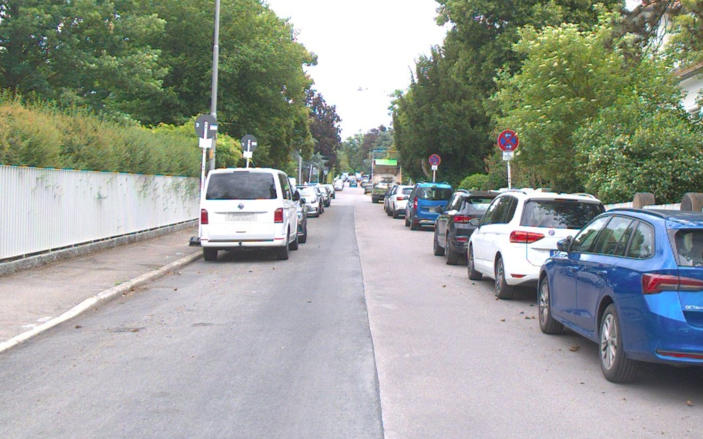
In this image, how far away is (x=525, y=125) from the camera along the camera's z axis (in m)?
23.4

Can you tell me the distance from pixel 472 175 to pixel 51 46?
37020 mm

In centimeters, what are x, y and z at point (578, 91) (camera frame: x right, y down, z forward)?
(641, -344, 2441)

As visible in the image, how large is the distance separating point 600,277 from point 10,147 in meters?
9.75

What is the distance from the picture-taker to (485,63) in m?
42.2

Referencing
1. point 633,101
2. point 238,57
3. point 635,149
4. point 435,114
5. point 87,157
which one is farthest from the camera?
point 435,114

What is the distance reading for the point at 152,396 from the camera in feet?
22.5

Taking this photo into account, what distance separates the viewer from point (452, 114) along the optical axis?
56276mm

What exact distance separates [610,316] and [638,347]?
33.3 inches

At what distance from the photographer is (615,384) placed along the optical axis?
7.49 meters

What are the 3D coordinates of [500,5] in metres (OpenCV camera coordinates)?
(7.08, -9.69, 41.05)

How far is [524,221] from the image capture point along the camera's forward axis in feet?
43.1

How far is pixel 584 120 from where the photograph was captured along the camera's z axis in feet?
73.1

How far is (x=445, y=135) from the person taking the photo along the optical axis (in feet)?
188

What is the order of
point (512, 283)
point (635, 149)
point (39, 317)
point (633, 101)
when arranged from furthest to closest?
1. point (633, 101)
2. point (635, 149)
3. point (512, 283)
4. point (39, 317)

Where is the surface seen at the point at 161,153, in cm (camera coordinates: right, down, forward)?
(-542, -181, 2524)

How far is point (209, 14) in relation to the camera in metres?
36.6

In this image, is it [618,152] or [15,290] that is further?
[618,152]

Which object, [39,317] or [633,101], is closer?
[39,317]

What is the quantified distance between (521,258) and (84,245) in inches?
374

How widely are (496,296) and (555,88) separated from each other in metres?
10.5

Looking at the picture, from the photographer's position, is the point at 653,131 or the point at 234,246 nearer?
the point at 234,246

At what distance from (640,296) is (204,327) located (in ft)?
16.6
